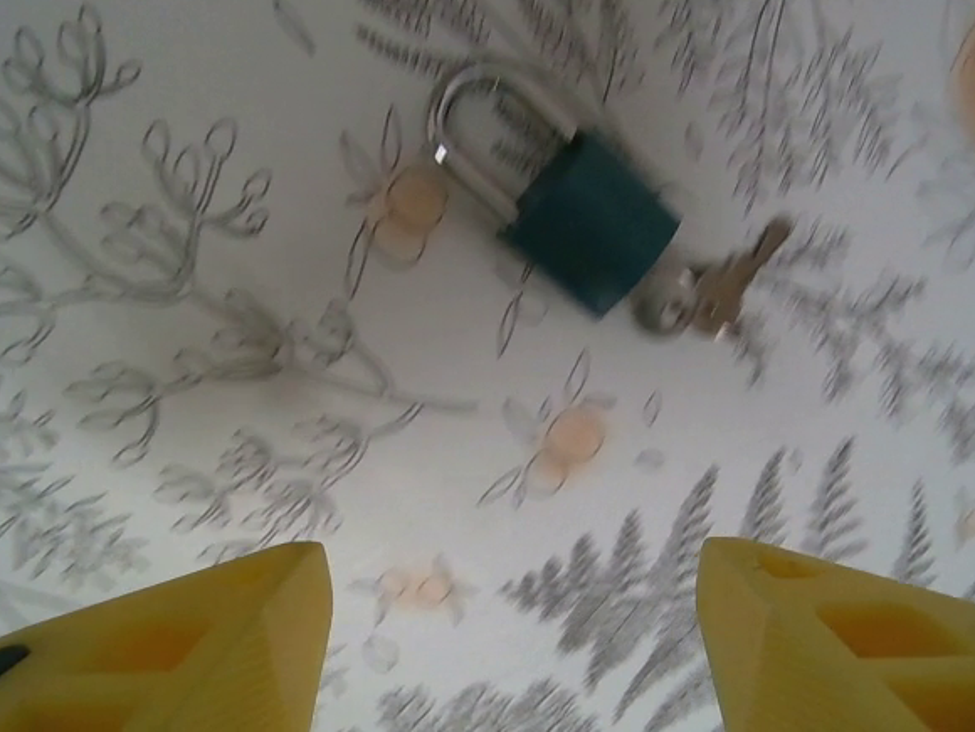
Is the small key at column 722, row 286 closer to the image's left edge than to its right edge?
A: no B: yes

A

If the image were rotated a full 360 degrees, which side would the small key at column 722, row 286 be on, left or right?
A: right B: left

A

